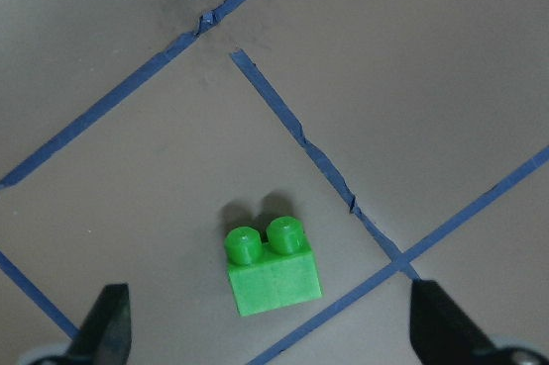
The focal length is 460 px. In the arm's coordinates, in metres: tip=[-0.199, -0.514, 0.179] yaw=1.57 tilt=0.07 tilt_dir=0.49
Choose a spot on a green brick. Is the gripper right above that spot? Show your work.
Green brick: at (272, 271)
Going straight down, the gripper lands at: (242, 167)
Error right in the picture ≈ 0.018 m
Error up in the picture ≈ -0.068 m
Picture right, in the arm's axes = (cos(yaw), sin(yaw)) = (cos(1.57), sin(1.57)) = (0.001, 1.000)
Picture up, in the arm's axes = (-sin(yaw), cos(yaw)) = (-1.000, 0.001)
Move = error right × picture right + error up × picture up = 0.018 × (0.001, 1.000) + (-0.068) × (-1.000, 0.001) = (0.068, 0.018) m
Target = tip + move = (-0.199, -0.514) + (0.068, 0.018) = (-0.131, -0.496) m
Length of the move = √(0.068² + 0.018²) = 0.070 m
Lined up (within 0.02 m)? 0.070 ≥ 0.02, so no
